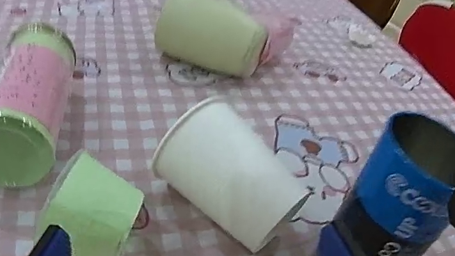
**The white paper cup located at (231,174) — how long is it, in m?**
The span of the white paper cup located at (231,174) along its longest direction is 0.088 m.

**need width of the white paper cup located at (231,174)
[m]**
The white paper cup located at (231,174) is approximately 0.060 m in width.

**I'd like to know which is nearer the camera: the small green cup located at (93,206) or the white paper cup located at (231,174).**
Out of the small green cup located at (93,206) and the white paper cup located at (231,174), closest to the camera is the small green cup.

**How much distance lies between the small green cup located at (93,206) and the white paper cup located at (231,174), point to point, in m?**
The direct distance between the small green cup located at (93,206) and the white paper cup located at (231,174) works out to 0.084 m.

